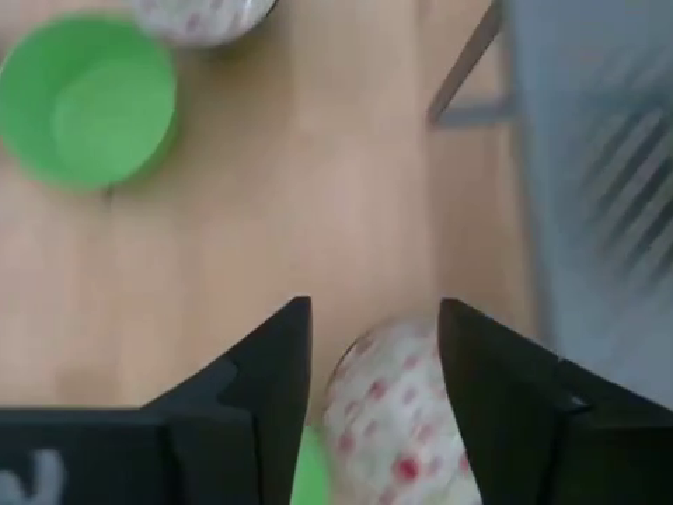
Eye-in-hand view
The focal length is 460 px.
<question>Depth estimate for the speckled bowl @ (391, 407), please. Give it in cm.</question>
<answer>32.1 cm</answer>
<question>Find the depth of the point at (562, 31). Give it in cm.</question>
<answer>19.2 cm</answer>
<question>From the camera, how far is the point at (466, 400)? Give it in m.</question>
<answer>0.089 m</answer>
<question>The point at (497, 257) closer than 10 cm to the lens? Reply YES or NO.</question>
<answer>NO</answer>
